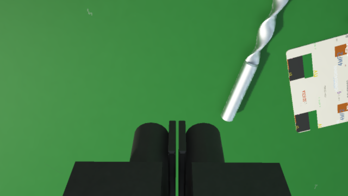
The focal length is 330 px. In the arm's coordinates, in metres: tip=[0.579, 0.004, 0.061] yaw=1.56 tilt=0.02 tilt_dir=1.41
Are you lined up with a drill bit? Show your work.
Drill bit: pixel (251, 62)
Going straight down, the gripper lands at: (173, 3)
Error right in the picture ≈ 0.060 m
Error up in the picture ≈ -0.043 m
Picture right, in the arm's axes = (cos(yaw), sin(yaw)) = (cos(1.56), sin(1.56)) = (0.011, 1.000)
Picture up, in the arm's axes = (-sin(yaw), cos(yaw)) = (-1.000, 0.011)
Move = error right × picture right + error up × picture up = 0.060 × (0.011, 1.000) + (-0.043) × (-1.000, 0.011) = (0.044, 0.060) m
New position = tip + move = (0.579, 0.004) + (0.044, 0.060) = (0.623, 0.064) m
Distance to move = √(0.044² + 0.060²) = 0.074 m
Lined up (within 0.02 m)? 0.074 ≥ 0.02, so no
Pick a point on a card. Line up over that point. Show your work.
Card: pixel (319, 83)
Going straight down, the gripper lands at: (173, 3)
Error right in the picture ≈ 0.122 m
Error up in the picture ≈ -0.066 m
Picture right, in the arm's axes = (cos(yaw), sin(yaw)) = (cos(1.56), sin(1.56)) = (0.011, 1.000)
Picture up, in the arm's axes = (-sin(yaw), cos(yaw)) = (-1.000, 0.011)
Move = error right × picture right + error up × picture up = 0.122 × (0.011, 1.000) + (-0.066) × (-1.000, 0.011) = (0.067, 0.121) m
New position = tip + move = (0.579, 0.004) + (0.067, 0.121) = (0.646, 0.125) m
Distance to move = √(0.067² + 0.121²) = 0.138 m
Lined up before the move (within 0.02 m)? 0.138 ≥ 0.02, so no
